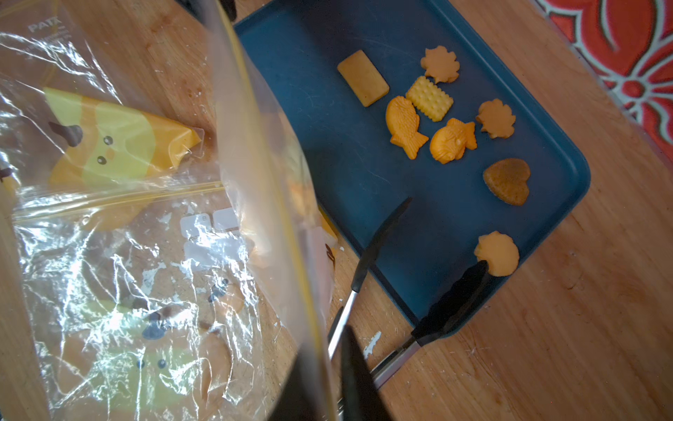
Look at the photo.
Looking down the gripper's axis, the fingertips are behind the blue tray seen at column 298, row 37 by 267 millimeters.
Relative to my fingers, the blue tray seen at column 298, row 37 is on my left.
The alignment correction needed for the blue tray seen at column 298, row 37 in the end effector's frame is 39 millimeters left and 129 millimeters up.
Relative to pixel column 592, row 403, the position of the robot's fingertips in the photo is higher.
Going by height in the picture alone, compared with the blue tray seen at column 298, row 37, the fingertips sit lower.
